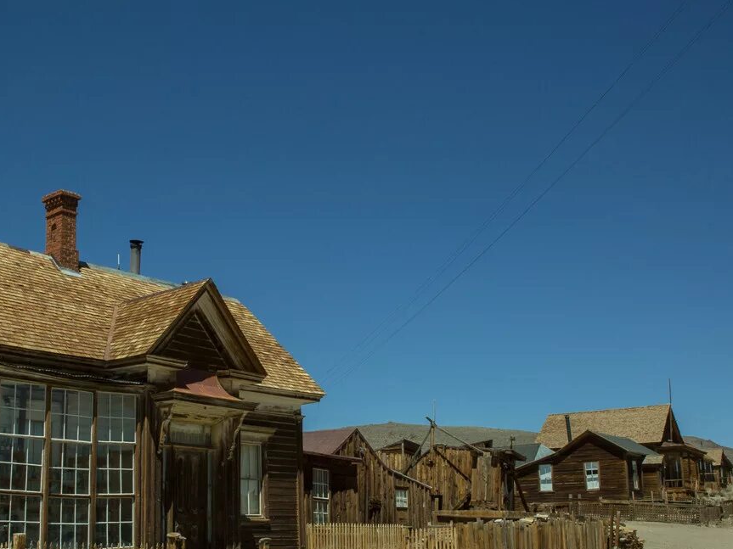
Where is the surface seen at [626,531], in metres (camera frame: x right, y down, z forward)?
(8.25, 8.23, 31.81)

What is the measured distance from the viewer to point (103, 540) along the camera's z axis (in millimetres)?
18106

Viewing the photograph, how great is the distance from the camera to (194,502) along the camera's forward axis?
20.5m

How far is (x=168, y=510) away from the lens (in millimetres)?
19188

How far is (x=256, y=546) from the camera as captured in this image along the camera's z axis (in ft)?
72.9

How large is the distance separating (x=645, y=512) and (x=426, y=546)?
28637 millimetres

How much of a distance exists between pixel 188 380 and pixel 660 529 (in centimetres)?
3082

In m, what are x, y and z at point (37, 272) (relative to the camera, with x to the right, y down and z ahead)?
(-7.43, -0.05, 21.84)

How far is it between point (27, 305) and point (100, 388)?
279 cm

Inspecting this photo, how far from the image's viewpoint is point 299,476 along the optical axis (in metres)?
24.1

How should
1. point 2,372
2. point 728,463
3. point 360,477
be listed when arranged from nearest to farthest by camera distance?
point 2,372 < point 360,477 < point 728,463

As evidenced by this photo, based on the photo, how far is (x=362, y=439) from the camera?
38239 mm

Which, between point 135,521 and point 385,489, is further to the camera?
point 385,489

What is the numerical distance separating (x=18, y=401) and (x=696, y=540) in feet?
97.1

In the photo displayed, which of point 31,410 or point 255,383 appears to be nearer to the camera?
point 31,410

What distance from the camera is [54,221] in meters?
24.1

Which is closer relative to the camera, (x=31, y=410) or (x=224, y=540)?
(x=31, y=410)

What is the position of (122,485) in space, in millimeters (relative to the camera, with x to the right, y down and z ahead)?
(-4723, 4099, 18597)

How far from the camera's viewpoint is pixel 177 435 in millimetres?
20109

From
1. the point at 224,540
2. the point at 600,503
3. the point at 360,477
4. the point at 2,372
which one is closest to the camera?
the point at 2,372

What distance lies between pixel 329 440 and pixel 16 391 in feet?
74.0

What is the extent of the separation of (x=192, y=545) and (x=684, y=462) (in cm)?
4971

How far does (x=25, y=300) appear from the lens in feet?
65.8
